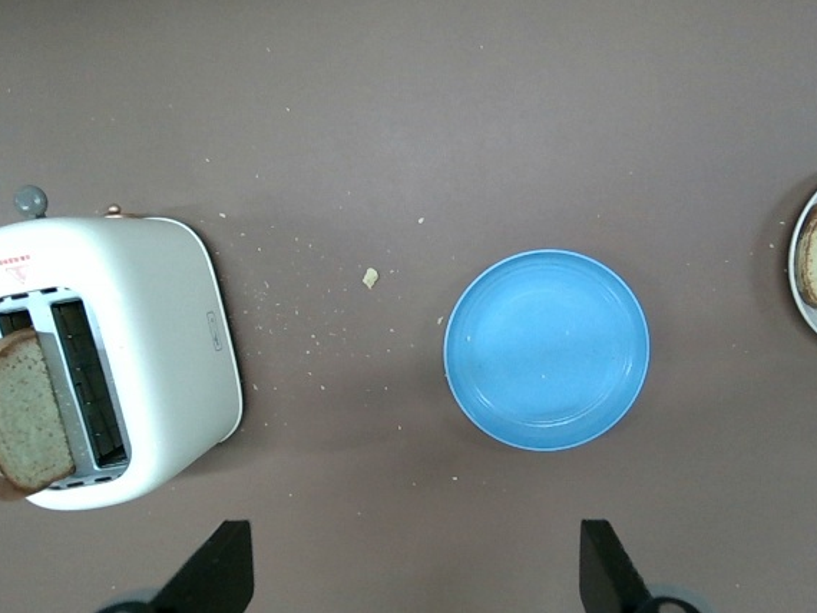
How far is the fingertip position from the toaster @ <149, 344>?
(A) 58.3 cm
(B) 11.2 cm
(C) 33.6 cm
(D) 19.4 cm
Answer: (C)
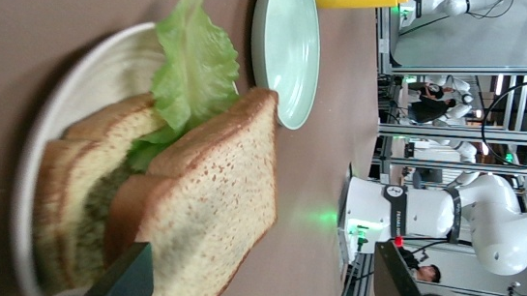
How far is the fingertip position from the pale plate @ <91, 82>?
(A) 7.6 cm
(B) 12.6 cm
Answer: (B)
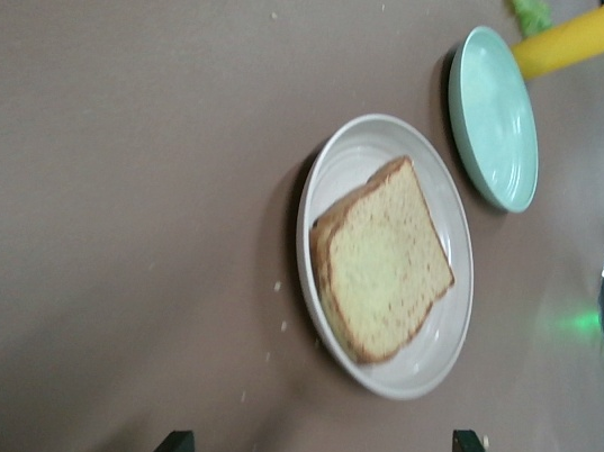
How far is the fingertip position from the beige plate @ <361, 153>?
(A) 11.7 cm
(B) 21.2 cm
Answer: (B)
